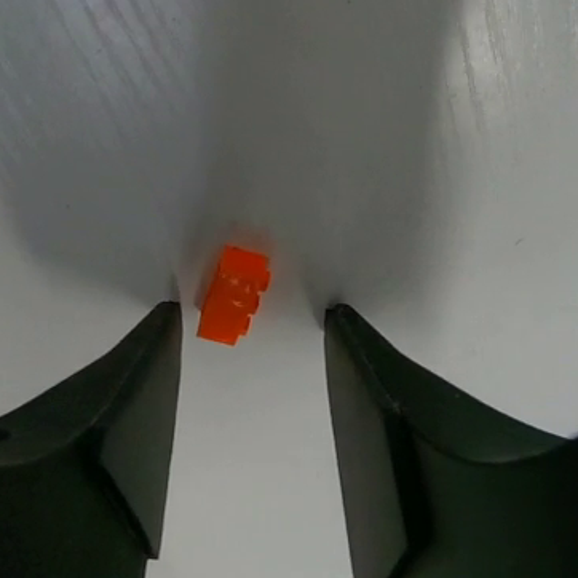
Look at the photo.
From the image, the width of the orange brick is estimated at 1.3 centimetres.
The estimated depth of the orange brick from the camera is 14.3 centimetres.
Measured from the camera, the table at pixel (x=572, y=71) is 10.5 centimetres away.
